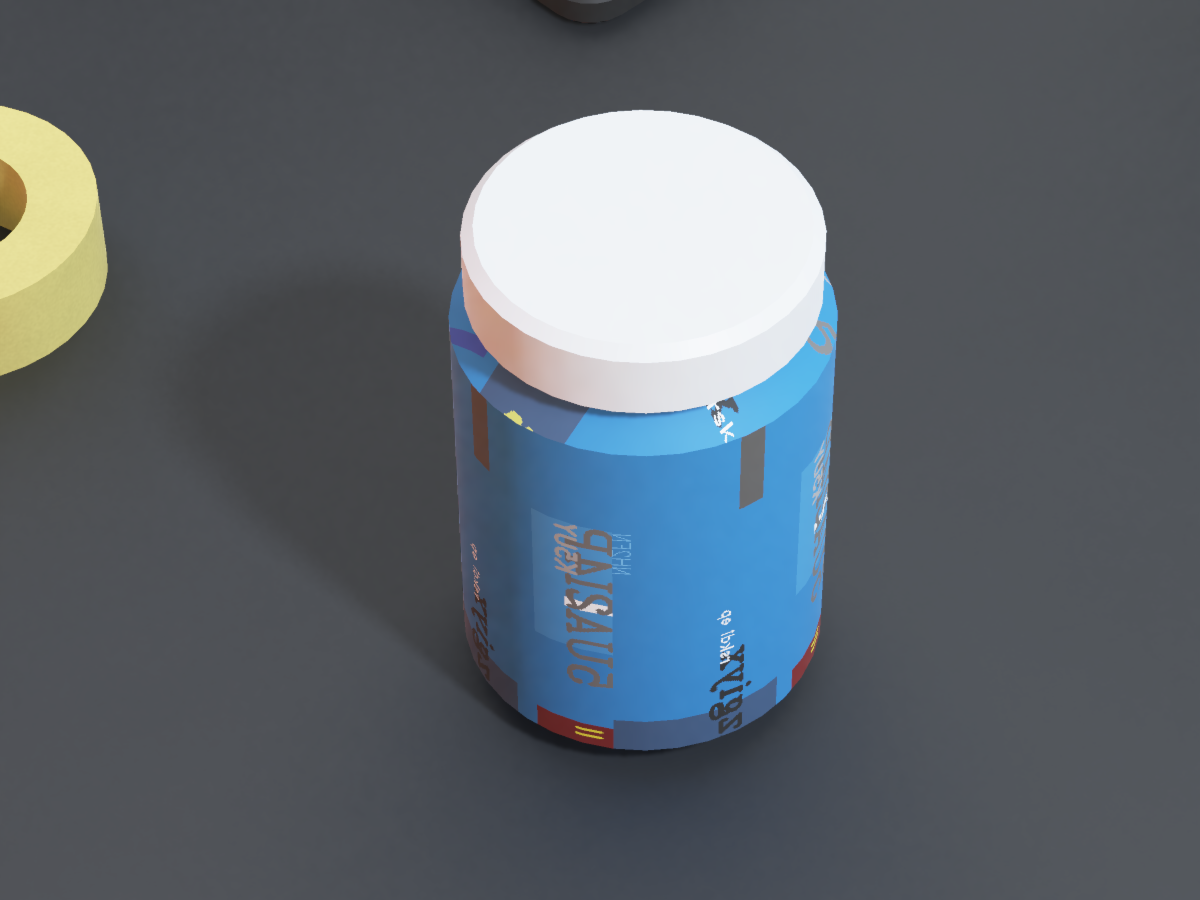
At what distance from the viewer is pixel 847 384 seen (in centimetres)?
69.0

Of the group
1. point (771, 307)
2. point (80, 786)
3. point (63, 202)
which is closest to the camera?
point (771, 307)

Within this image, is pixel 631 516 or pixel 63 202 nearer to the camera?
pixel 631 516

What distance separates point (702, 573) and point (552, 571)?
0.080 ft

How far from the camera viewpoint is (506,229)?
57.6 centimetres

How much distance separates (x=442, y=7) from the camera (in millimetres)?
766

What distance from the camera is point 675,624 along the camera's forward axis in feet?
1.966

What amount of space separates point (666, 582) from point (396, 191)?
16.2cm

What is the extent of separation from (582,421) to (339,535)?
0.106m

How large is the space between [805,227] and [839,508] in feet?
0.341

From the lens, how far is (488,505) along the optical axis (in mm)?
597

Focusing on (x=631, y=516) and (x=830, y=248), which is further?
(x=830, y=248)

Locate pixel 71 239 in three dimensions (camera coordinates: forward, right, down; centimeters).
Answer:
(69.1, -9.9, -4.0)

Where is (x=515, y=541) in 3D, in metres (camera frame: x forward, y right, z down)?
(0.596, -0.014, 0.015)

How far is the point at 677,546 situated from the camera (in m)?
0.585

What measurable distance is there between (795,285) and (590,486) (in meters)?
0.045

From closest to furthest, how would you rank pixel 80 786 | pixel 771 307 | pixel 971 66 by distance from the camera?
1. pixel 771 307
2. pixel 80 786
3. pixel 971 66

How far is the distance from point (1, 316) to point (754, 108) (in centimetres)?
16.1

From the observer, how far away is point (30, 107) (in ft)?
2.445

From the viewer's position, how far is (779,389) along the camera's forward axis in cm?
57.6

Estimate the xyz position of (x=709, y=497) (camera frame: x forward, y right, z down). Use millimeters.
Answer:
(579, 17, 7)

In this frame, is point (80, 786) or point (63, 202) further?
point (63, 202)

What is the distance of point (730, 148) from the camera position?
0.588 meters
